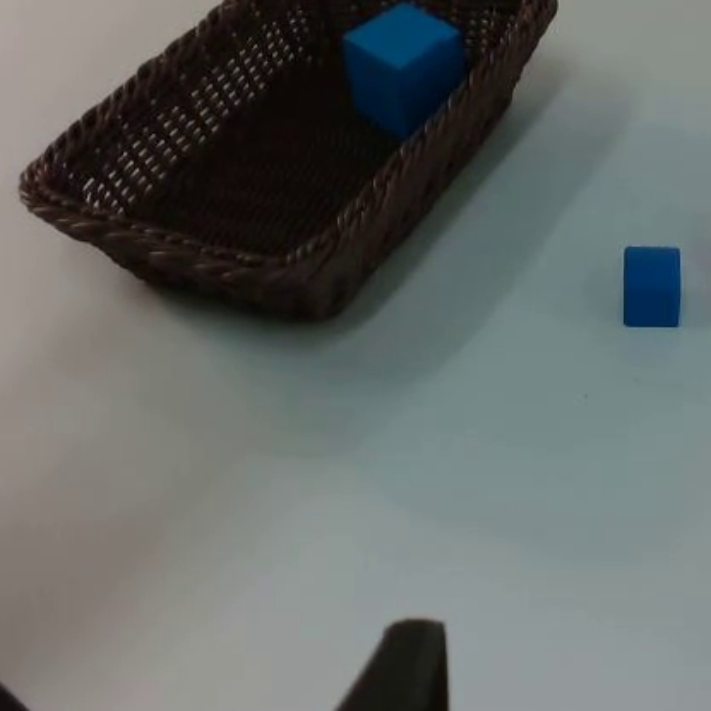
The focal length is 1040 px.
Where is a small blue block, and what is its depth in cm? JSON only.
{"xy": [653, 268], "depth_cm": 52.5}
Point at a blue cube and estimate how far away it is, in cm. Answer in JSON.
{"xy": [406, 57], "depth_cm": 59.1}
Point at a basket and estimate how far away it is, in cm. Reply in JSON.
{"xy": [230, 177], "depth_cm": 62.1}
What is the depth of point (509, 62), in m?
0.591
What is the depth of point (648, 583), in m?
0.439
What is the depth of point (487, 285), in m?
0.566
